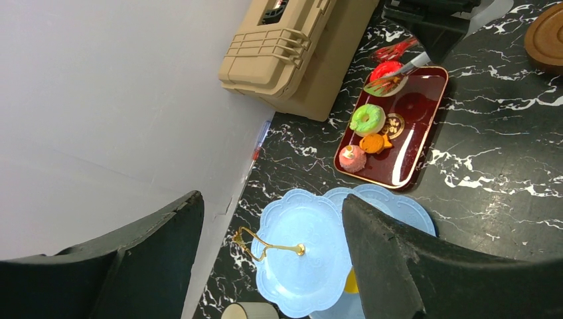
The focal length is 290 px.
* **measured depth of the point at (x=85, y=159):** 602 millimeters
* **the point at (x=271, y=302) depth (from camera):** 631 millimeters
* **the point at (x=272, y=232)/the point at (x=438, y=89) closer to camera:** the point at (x=272, y=232)
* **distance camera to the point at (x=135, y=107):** 639 millimeters
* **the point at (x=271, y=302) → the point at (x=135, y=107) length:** 528 millimeters
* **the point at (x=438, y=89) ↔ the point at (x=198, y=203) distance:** 533 millimeters
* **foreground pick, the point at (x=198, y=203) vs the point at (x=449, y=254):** the point at (x=449, y=254)
